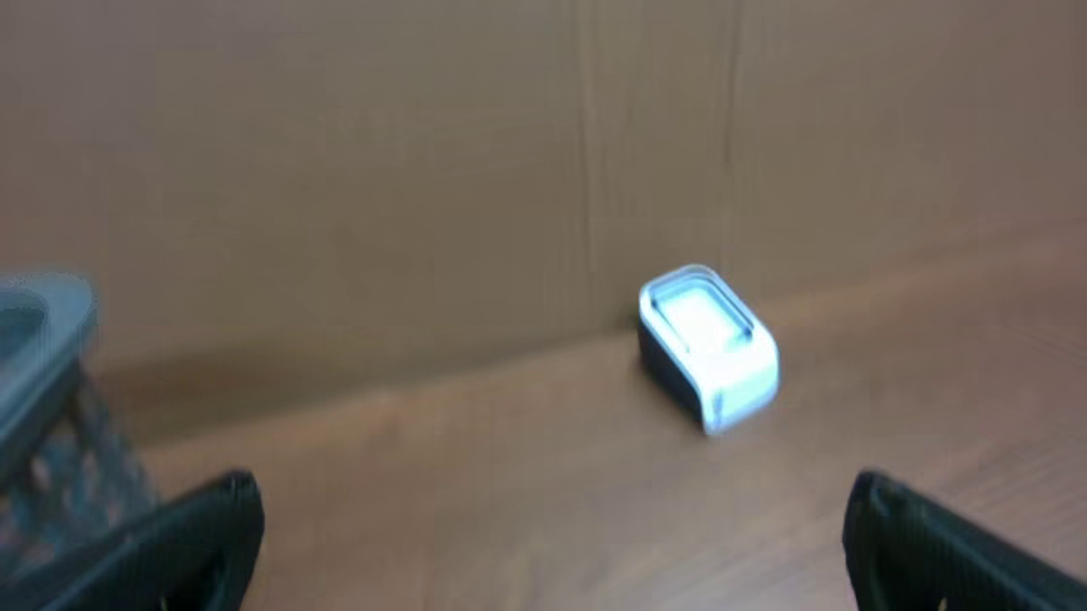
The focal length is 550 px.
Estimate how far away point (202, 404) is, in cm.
57.0
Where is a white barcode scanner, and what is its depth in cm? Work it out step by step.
Position in the image: (707, 347)
Edges: (647, 283), (760, 407)
Size in the image = sqrt((760 - 647)^2 + (407 - 283)^2) = 168 px
Real size: about 15.5 cm
Distance = focal length * real size / size in the image = 550 * 15.5 / 168 = 50.7 cm
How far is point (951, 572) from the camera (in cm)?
6.4
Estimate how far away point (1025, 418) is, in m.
0.472
